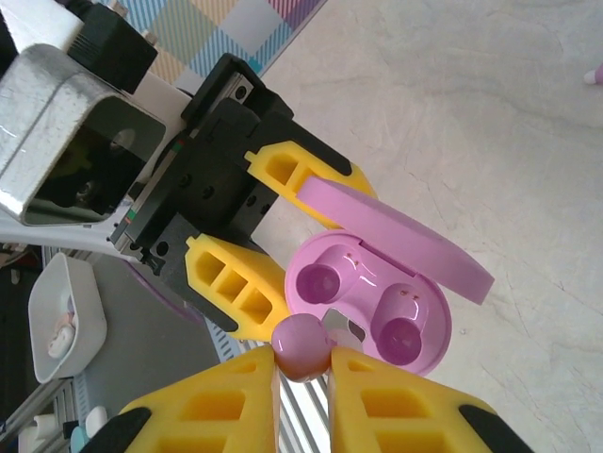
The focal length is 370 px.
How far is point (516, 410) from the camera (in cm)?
32.0
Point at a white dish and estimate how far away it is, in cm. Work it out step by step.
Location: (62, 316)
Opposite edges: (59, 253), (74, 374)
Apparent size = sqrt((74 - 59)**2 + (374 - 253)**2) = 122 px
True size ~ 25.0 cm
Depth = focal length * true size / apparent size = 370 * 25.0 / 122 = 75.8 cm
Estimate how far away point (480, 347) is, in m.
0.35
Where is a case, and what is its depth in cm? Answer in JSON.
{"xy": [372, 302], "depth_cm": 12.1}
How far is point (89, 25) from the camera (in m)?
0.10
